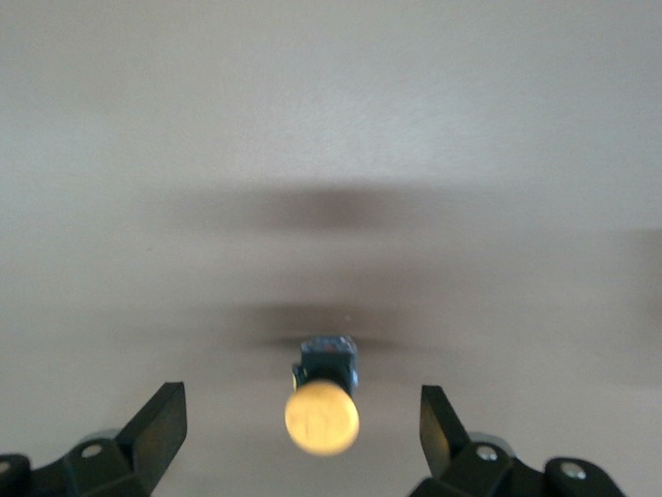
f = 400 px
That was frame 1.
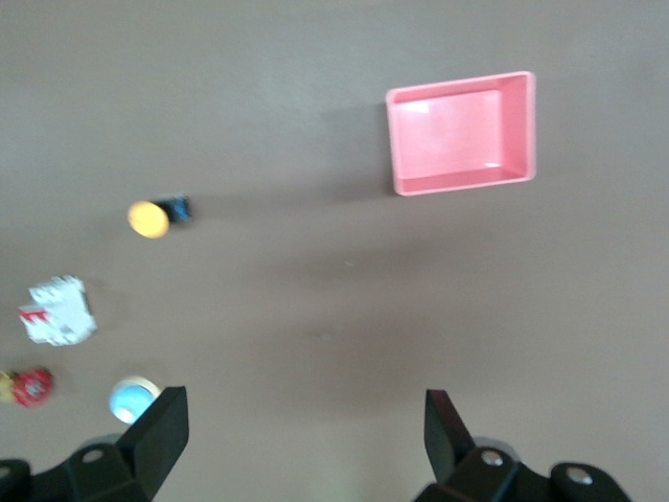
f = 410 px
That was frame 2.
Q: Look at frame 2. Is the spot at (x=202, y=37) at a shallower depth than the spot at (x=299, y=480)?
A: yes
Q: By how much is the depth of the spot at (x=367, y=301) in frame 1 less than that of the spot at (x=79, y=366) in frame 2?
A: 30.8 cm
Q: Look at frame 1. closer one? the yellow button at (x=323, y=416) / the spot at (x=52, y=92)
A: the yellow button at (x=323, y=416)
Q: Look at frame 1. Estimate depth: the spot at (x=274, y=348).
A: 28.4 cm
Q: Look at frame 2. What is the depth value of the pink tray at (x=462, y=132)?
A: 48.2 cm
